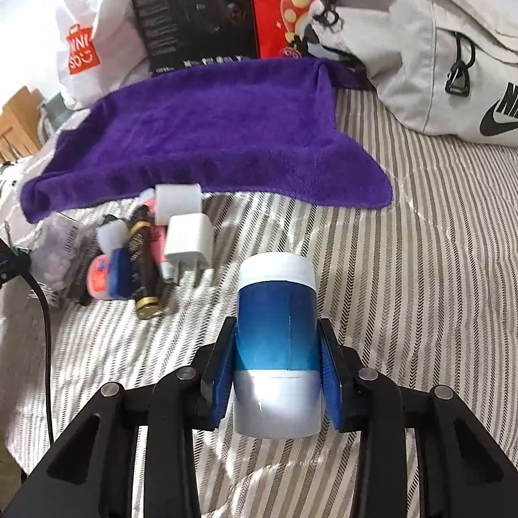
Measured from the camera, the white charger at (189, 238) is 148 mm away.
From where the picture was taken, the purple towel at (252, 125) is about 229 mm away.
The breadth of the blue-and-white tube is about 32 mm.
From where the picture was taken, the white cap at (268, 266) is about 107 mm away.
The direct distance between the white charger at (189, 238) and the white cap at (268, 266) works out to 66 mm.
